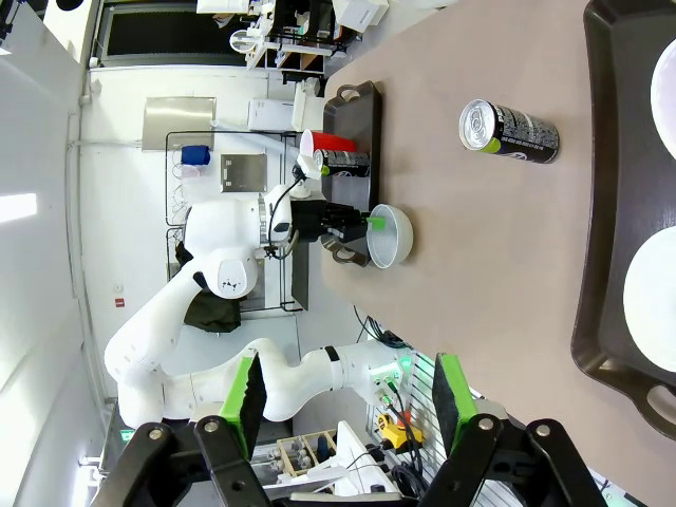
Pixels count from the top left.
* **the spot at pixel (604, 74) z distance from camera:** 28.1 cm
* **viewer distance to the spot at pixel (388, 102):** 69.8 cm
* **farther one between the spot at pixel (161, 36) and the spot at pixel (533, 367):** the spot at pixel (161, 36)
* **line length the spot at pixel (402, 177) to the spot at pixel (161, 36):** 424.0 cm
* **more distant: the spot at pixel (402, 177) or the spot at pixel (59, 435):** the spot at pixel (59, 435)
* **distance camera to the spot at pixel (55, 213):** 303.8 cm
